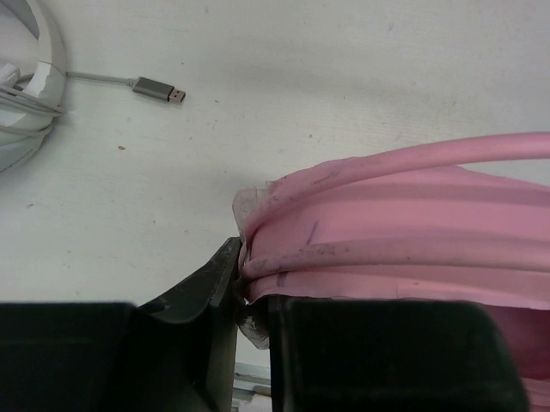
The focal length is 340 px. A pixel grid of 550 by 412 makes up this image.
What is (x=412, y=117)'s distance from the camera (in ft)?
1.017

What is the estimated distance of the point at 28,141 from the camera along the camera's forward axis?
0.979 ft

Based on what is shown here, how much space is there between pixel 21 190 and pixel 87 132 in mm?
96

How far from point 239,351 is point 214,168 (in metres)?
0.195

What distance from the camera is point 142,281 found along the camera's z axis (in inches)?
13.96

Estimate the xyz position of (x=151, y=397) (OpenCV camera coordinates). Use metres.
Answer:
(-0.017, 0.027, 0.048)

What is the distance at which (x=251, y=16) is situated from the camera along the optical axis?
1.006 ft

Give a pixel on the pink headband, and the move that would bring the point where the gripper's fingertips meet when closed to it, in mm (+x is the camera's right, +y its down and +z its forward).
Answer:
(387, 227), offset (34, -12, -67)

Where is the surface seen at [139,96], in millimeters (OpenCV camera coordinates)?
(-125, -109, 325)

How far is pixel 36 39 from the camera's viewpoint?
319mm

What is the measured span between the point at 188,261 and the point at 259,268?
10.45 inches

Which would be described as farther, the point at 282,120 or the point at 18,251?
the point at 18,251

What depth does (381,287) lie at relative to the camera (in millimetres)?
78

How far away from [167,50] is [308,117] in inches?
5.84

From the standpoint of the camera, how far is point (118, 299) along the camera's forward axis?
360mm

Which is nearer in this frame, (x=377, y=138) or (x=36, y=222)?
(x=377, y=138)

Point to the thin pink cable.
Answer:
(395, 251)

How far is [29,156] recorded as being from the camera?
326 mm

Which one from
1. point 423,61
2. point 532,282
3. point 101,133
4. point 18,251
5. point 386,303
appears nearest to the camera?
point 386,303
